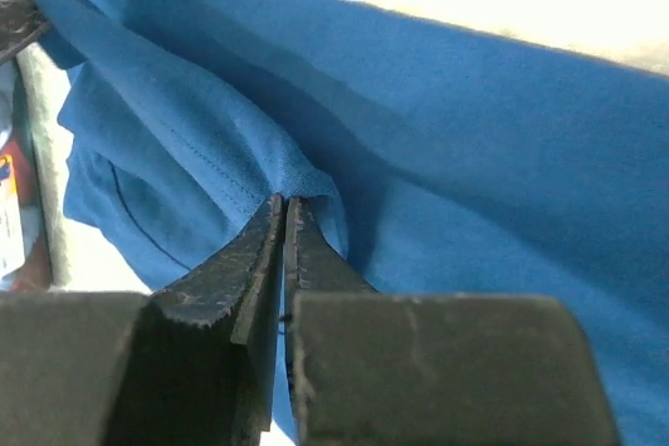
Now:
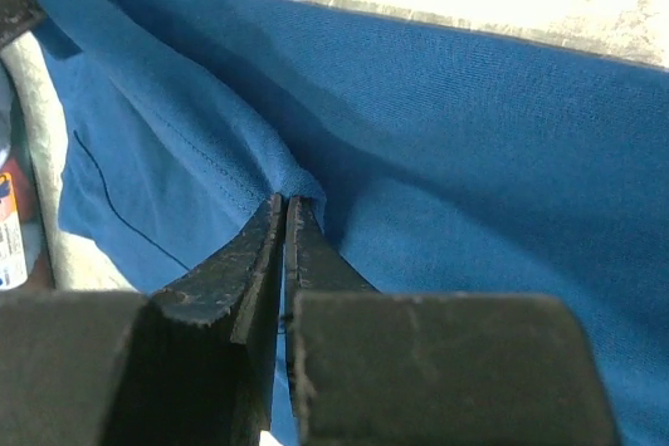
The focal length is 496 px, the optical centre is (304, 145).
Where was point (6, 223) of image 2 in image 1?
[6, 206]
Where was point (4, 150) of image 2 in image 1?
[5, 131]
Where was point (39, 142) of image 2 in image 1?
[42, 124]
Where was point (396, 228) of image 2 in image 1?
[443, 243]
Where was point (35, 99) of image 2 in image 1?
[40, 80]
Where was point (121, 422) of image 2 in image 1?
on the gripper
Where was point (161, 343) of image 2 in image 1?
on the gripper
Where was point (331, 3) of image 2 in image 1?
[388, 5]
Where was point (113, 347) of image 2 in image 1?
on the gripper
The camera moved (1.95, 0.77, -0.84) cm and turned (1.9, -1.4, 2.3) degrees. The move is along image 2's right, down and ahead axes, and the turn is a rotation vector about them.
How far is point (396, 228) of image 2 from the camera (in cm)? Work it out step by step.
Same point in image 1: (443, 243)
Lens distortion: small
Without the rotation = (443, 243) rotated by (-1.9, 1.4, -2.3) degrees = (461, 255)
Shift in x = 461 - 396 = 65 px
Pixels from centre = 461 - 304 = 157 px
Depth = (focal length * move right - pixels from centre * move ahead) / shift = (496 * 1.95 - 157 * (-0.84)) / 65 = (967.2 - (-131.88)) / 65 = 1099.08 / 65 = 16.9 cm
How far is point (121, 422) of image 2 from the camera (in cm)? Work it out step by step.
Same point in image 1: it moves with the camera, so can't triangulate
Depth by eye ≈ 3.0 cm
